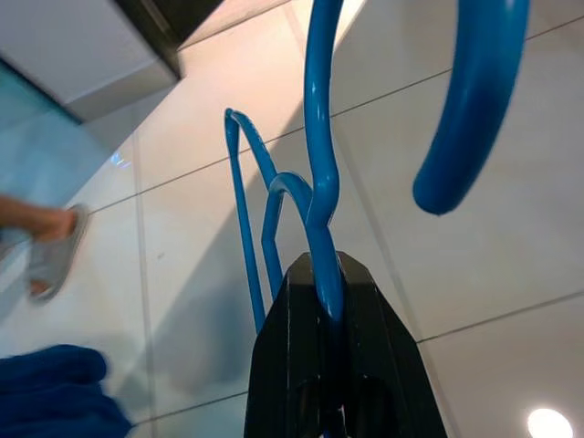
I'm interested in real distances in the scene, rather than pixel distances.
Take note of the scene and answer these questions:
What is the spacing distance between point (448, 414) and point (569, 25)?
2.938 ft

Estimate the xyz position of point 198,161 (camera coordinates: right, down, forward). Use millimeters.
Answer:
(-241, -131, 934)

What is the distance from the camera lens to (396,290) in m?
0.705

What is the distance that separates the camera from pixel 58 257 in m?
0.942

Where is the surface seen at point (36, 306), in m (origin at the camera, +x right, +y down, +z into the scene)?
(-0.612, 0.221, 0.865)

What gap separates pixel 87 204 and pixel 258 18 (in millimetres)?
733

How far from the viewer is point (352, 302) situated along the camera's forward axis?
7.5cm

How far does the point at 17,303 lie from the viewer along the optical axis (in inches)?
34.67

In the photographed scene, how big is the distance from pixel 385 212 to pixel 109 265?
2.136 feet

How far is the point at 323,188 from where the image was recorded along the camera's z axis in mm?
76

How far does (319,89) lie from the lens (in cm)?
7.7

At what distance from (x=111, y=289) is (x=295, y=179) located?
0.875 meters

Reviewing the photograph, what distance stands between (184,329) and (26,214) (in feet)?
1.772

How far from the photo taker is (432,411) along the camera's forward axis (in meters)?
0.061

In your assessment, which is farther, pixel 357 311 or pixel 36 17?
pixel 36 17

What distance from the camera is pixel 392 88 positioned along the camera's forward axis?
0.872 meters

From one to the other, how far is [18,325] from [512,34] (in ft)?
3.522

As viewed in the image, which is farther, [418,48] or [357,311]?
[418,48]

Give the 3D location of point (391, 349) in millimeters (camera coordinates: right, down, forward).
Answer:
(18, 25, 67)

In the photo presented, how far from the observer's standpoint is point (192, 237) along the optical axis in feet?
2.810
